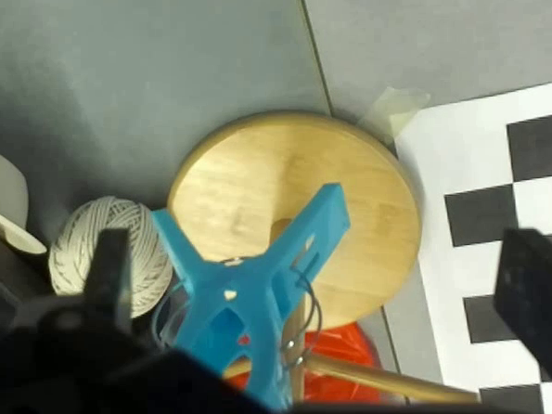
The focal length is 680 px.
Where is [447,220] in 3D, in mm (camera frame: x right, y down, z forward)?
(107, 8, 454)

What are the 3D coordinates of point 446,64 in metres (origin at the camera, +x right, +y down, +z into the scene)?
(0.096, -0.082, 0.403)

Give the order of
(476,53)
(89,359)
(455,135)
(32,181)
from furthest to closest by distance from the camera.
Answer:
(32,181) → (455,135) → (476,53) → (89,359)

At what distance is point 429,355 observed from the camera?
0.508 meters

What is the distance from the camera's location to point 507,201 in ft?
1.458

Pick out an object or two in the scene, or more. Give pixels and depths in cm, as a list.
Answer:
- stand (274,153): 41.9 cm

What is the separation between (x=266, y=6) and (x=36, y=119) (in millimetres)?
169

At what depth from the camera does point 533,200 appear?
1.454 ft

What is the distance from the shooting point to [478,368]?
20.08 inches

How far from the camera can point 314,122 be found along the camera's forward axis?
40.9cm

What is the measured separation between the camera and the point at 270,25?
1.287 ft

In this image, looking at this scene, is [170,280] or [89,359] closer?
[89,359]

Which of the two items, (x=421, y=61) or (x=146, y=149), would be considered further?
(x=146, y=149)

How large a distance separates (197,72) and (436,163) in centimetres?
15.7

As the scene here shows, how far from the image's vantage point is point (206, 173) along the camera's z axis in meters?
0.430

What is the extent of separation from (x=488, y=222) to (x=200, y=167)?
0.184m

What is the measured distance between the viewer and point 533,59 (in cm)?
39.9

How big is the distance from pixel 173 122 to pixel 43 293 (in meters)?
0.153
